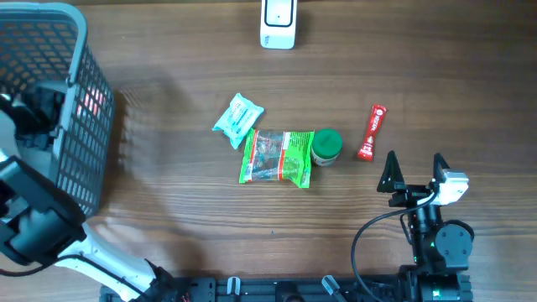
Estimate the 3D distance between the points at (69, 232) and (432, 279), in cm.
56.7
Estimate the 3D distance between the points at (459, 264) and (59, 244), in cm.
58.2
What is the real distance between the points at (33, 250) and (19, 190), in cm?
8.2
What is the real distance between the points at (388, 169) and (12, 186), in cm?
60.2
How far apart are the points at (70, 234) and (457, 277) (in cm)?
60.8
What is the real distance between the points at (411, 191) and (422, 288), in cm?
16.0
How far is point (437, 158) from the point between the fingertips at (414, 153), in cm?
4.9
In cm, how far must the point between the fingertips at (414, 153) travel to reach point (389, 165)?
5.7
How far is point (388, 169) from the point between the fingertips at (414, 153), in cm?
6.1
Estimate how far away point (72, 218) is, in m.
0.50
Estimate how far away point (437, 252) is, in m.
0.59
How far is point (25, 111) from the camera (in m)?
0.72
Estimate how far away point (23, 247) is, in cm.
48.5
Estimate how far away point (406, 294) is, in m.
0.66
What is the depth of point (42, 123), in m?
0.76
